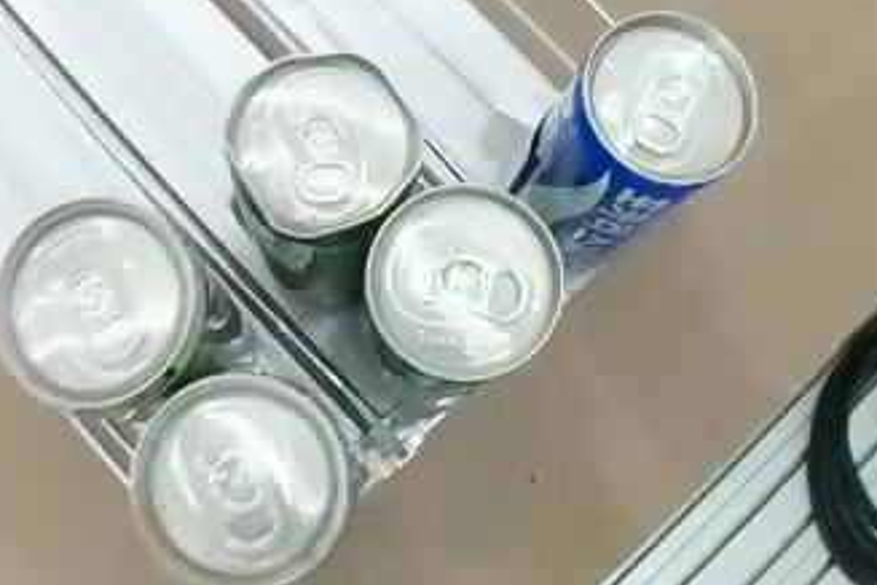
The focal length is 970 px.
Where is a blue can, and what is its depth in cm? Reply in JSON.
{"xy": [653, 122], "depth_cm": 25.6}
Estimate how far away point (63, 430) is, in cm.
36.2
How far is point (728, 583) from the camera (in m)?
0.554
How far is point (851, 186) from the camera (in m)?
0.417
